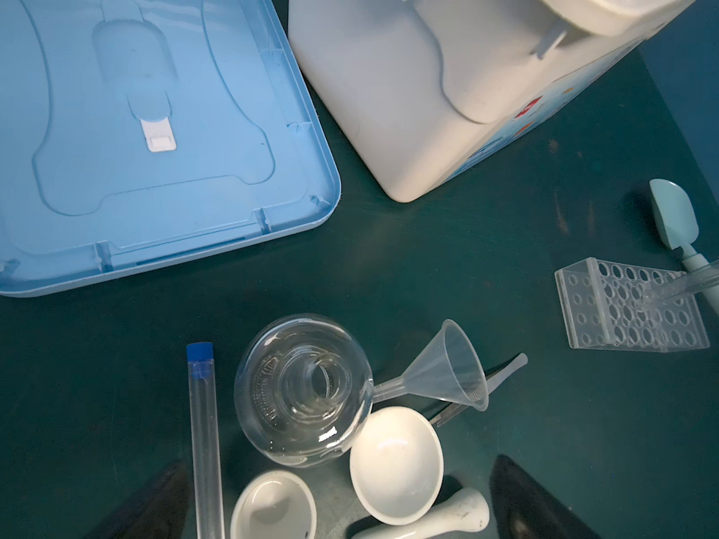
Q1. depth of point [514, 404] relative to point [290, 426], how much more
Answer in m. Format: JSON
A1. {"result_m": 0.110}

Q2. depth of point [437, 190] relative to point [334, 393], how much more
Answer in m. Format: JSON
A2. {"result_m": 0.142}

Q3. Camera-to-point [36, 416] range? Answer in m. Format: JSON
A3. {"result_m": 0.148}

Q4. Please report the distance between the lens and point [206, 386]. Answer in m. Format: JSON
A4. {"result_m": 0.176}

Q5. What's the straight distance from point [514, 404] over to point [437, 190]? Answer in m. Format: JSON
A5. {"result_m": 0.188}

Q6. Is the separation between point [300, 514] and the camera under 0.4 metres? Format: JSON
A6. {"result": true}

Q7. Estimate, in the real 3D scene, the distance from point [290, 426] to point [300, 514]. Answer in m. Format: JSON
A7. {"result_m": 0.058}

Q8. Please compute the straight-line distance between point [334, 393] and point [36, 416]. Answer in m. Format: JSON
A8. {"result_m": 0.165}

